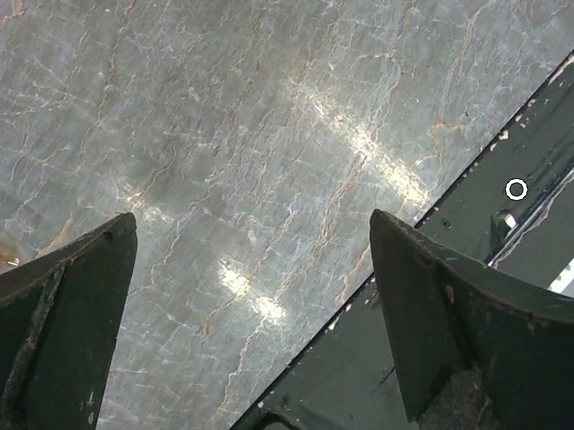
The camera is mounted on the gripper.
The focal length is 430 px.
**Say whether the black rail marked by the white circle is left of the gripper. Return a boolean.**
false

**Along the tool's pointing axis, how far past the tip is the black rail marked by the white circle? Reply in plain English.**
About 4.4 inches.

